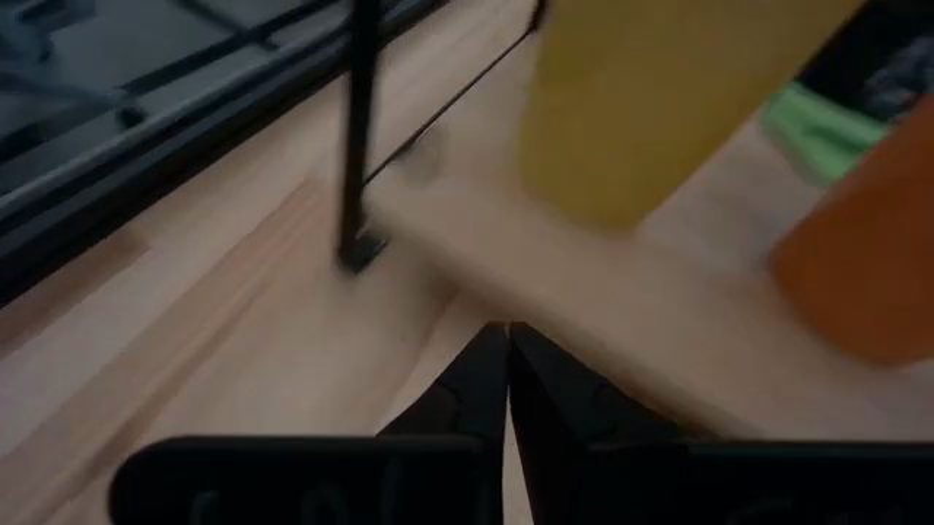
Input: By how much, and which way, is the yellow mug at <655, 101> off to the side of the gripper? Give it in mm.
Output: 49 millimetres to the right.
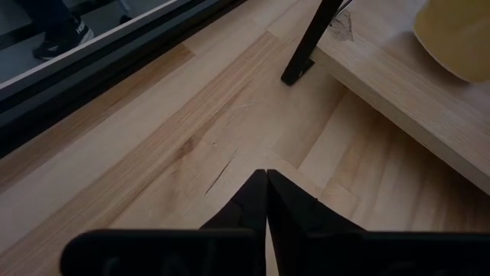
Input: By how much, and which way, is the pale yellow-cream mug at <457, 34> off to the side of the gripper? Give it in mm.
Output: 134 millimetres to the right.
